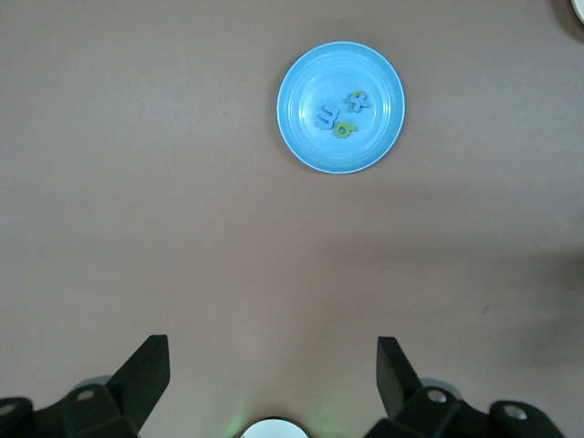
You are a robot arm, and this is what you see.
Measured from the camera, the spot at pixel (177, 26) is 55.6 centimetres away.
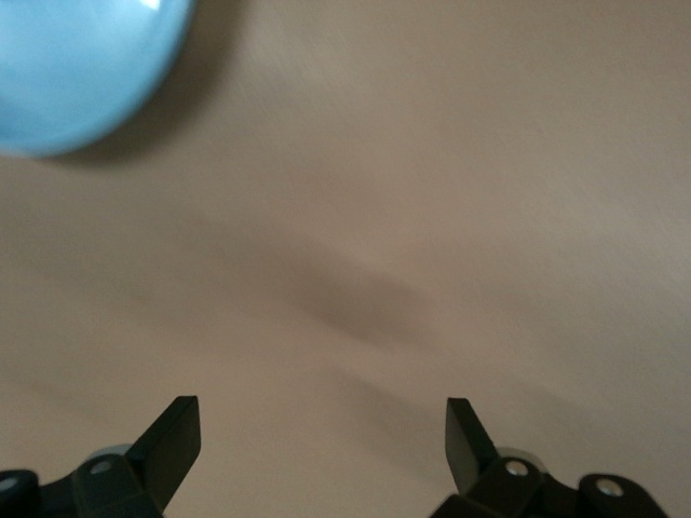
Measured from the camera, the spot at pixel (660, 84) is 17.1 centimetres away.
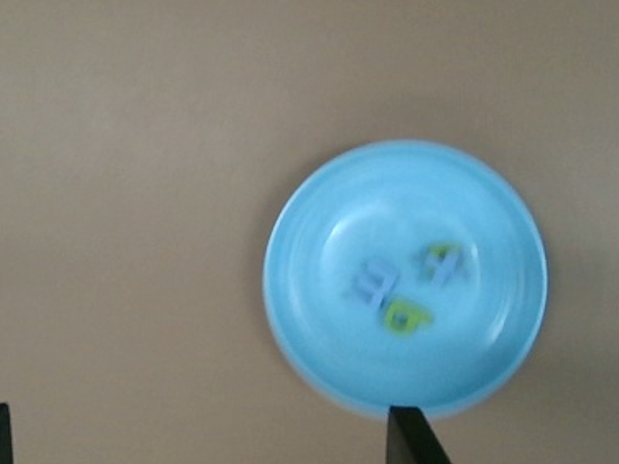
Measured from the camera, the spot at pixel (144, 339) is 50.9 centimetres away.
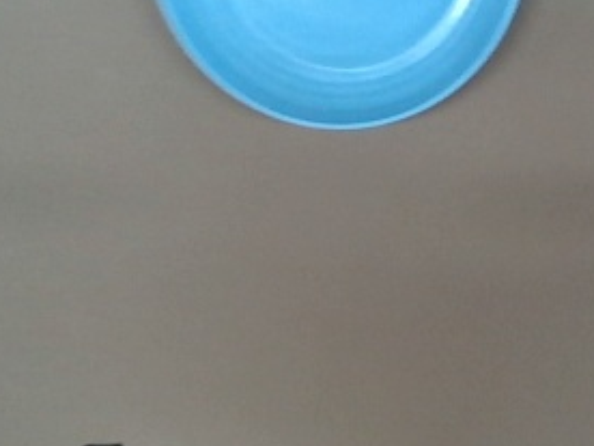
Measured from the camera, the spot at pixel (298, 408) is 54.8 centimetres away.
